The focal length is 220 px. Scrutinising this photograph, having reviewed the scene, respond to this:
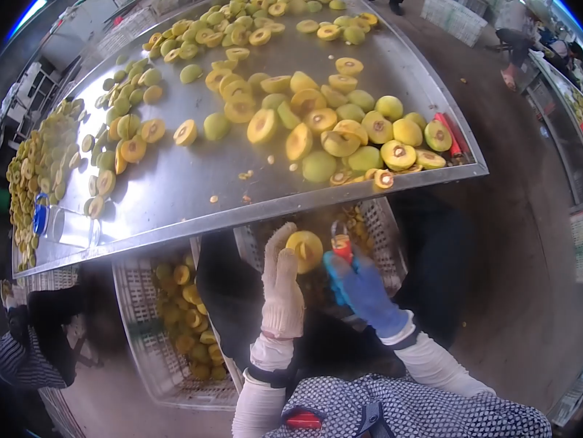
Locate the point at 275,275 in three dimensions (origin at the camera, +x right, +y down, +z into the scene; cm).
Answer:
(-2.2, 7.7, 30.1)

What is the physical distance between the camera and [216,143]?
1.424 ft

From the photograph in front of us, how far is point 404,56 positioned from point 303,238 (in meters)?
0.57

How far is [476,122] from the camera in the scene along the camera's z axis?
855 mm

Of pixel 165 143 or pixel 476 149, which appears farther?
pixel 165 143

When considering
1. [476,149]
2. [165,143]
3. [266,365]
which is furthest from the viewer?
[165,143]

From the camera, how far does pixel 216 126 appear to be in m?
0.42

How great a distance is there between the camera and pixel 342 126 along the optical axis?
344 mm

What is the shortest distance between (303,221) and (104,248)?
602 millimetres

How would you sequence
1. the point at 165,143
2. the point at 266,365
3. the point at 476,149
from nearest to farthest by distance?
the point at 266,365 < the point at 476,149 < the point at 165,143

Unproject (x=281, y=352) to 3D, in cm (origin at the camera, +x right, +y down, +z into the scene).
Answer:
(-1.7, 20.0, 29.4)

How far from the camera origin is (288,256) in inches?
11.68

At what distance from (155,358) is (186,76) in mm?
884

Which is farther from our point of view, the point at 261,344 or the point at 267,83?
the point at 267,83

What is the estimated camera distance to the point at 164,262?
0.71 m

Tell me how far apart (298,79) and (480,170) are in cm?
40.7

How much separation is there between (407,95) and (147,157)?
26.29 inches

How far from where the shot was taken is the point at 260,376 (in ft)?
0.91

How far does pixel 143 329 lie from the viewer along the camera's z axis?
567 mm

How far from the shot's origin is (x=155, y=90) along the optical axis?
19.30 inches

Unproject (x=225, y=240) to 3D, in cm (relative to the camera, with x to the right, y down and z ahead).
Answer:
(-14.9, 4.7, 48.7)

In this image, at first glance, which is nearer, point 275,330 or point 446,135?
point 275,330

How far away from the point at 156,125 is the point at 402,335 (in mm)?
660
